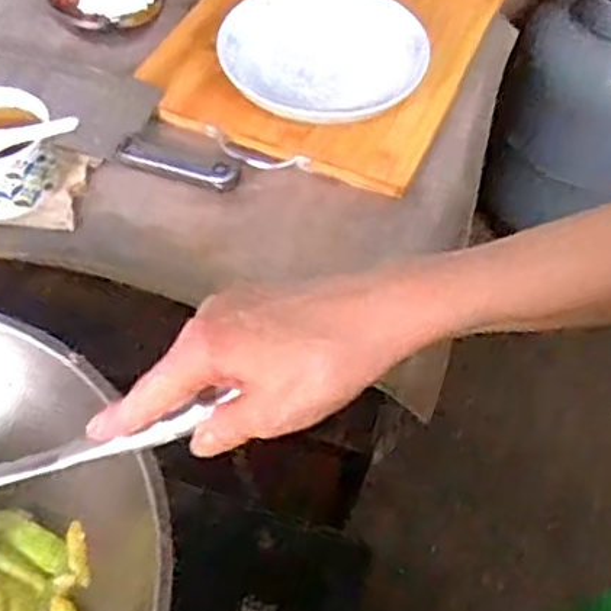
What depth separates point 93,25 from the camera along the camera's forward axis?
819 millimetres

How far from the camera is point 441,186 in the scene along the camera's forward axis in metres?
0.770

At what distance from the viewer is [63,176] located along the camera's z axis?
0.747 m

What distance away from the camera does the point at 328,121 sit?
743 mm

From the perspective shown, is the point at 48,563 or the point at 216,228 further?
the point at 216,228

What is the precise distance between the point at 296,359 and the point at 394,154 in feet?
1.416

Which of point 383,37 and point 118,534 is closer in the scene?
point 118,534

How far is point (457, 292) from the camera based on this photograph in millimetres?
360

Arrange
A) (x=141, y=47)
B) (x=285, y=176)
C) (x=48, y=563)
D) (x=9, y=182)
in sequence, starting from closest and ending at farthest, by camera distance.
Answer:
1. (x=48, y=563)
2. (x=9, y=182)
3. (x=285, y=176)
4. (x=141, y=47)

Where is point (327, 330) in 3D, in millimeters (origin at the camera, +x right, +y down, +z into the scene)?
(9, 10, 363)

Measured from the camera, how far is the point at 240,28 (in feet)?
2.565

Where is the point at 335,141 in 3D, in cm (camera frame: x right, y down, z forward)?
(2.8, -14.8, 76.9)

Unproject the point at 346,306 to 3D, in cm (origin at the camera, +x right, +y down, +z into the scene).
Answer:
(1.7, 0.0, 36.6)

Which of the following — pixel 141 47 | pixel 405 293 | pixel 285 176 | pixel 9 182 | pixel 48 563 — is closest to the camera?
pixel 405 293

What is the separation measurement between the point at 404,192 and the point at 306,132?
0.339ft

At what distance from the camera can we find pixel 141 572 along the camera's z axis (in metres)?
0.512

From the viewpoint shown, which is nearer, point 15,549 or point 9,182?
point 15,549

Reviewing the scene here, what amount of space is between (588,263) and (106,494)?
12.58 inches

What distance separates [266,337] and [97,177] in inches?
17.31

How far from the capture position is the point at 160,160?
0.752 metres

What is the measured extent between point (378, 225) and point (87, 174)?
0.254 meters

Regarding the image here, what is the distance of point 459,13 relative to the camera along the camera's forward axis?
34.53 inches

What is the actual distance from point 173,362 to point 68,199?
0.393m
